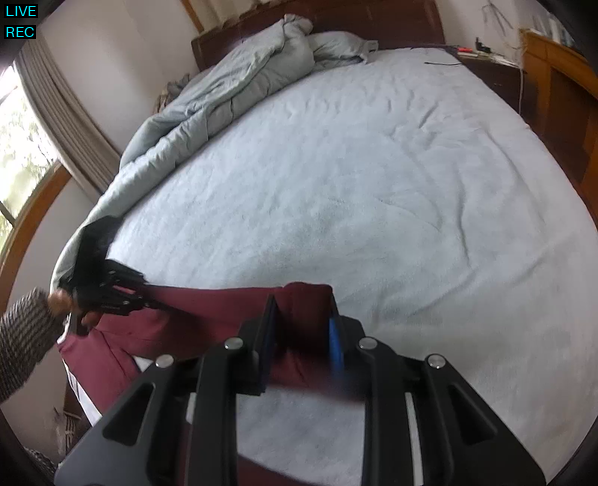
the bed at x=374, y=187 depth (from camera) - 34.6 cm
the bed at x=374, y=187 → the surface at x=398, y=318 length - 21.2 cm
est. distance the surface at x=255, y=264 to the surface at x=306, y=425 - 23.6 cm
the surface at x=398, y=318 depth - 21.7 cm
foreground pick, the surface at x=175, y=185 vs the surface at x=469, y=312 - The surface at x=469, y=312
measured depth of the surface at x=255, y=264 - 34.6 cm
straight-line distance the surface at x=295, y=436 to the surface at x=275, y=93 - 116.8 cm
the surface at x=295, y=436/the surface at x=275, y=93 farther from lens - The surface at x=275, y=93
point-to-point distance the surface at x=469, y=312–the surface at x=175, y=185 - 86.3 cm
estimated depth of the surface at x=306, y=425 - 18.2 cm
